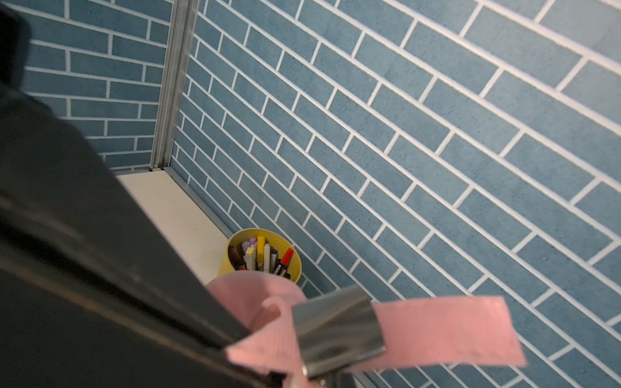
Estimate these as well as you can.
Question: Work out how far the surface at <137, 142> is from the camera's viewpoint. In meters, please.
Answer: 0.680

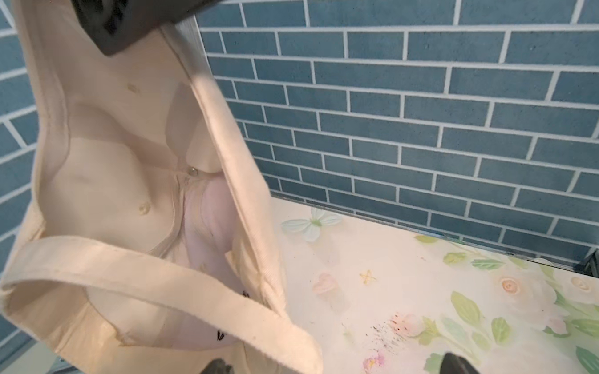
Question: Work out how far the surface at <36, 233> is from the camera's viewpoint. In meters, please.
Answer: 0.189

